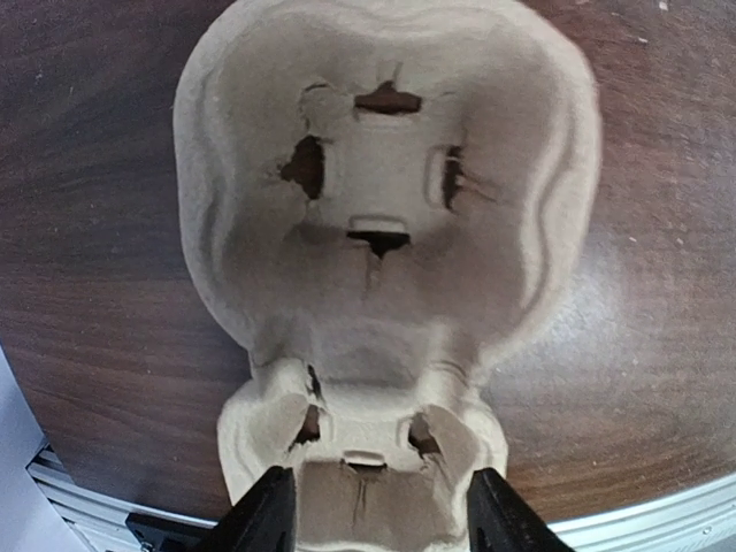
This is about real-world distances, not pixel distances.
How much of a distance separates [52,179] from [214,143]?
11.9 centimetres

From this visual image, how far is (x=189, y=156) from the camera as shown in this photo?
0.274 feet

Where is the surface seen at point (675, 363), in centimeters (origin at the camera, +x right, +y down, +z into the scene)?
(15.2, 3.9, 15.6)

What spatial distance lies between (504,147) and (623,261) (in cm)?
8.1

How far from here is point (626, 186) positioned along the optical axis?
12.5cm

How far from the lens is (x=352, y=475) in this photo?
0.172 m

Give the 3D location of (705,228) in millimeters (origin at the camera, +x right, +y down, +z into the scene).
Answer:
(146, -26, 129)

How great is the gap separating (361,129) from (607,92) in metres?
0.092

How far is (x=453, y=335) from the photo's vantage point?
0.107 m

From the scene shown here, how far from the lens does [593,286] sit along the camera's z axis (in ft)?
0.464

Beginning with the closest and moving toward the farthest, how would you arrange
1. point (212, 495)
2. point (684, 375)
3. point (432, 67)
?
1. point (432, 67)
2. point (684, 375)
3. point (212, 495)

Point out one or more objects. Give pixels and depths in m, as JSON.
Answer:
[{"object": "brown moulded-pulp two-cup carrier", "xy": [380, 230], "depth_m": 0.133}]

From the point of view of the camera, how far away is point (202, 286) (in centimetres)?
9.9

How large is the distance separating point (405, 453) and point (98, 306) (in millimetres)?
163

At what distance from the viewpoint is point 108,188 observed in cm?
13.1

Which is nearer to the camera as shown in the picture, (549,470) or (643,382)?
(643,382)

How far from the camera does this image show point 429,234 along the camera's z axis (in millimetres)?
134

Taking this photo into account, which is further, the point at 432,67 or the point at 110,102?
the point at 110,102
